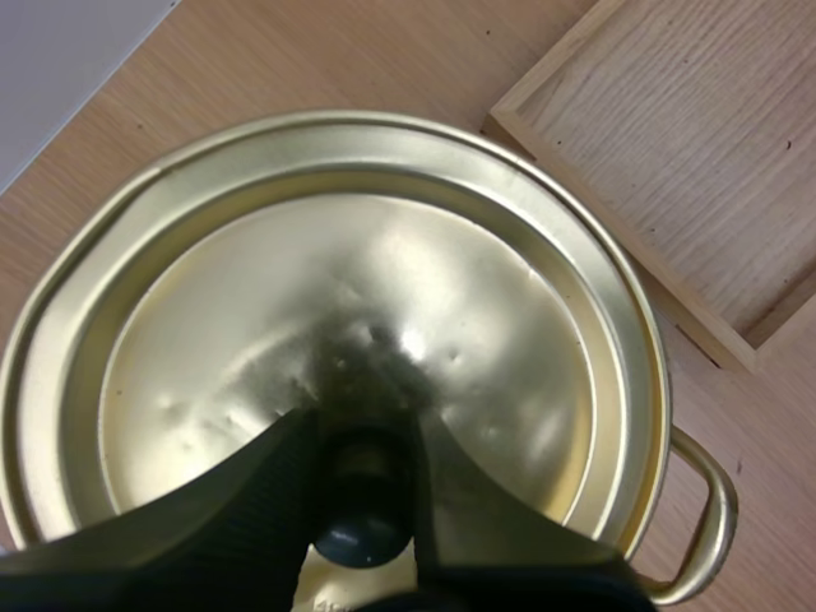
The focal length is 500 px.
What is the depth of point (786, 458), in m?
0.233
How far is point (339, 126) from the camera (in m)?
0.116
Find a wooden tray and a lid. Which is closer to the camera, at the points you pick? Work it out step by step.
Wooden tray: pixel (670, 109), depth ≈ 22.4 cm
Lid: pixel (290, 241), depth ≈ 11.9 cm
Depths: 11.9 < 22.4
Closer: lid
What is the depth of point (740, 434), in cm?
23.4
